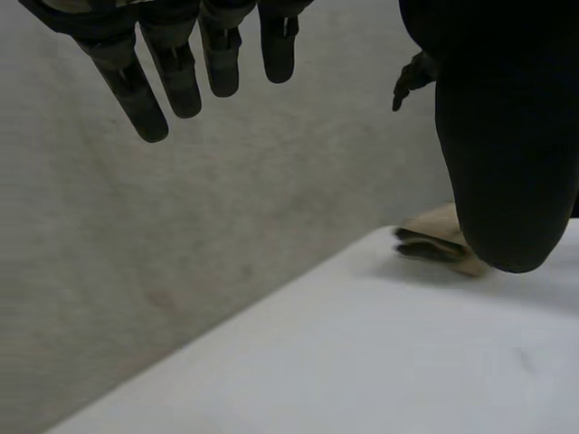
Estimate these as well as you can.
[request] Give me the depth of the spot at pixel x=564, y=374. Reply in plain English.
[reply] Along the camera's viewing axis, the spot at pixel x=564, y=374 is 338 mm out.
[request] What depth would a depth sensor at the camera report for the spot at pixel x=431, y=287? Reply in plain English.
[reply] The spot at pixel x=431, y=287 has a depth from the camera of 574 mm.
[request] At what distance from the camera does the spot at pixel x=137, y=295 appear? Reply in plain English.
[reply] The spot at pixel x=137, y=295 has a depth from the camera of 624 mm.
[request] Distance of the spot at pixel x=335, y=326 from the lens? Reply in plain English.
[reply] The spot at pixel x=335, y=326 is at a depth of 555 mm.
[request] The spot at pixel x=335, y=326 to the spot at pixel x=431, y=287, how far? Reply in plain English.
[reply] From the spot at pixel x=335, y=326 to the spot at pixel x=431, y=287 it is 171 mm.
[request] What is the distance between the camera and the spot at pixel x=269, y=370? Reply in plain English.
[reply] The camera is separated from the spot at pixel x=269, y=370 by 500 mm.
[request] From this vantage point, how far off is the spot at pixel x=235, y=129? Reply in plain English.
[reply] In this image, the depth of the spot at pixel x=235, y=129 is roughly 746 mm.
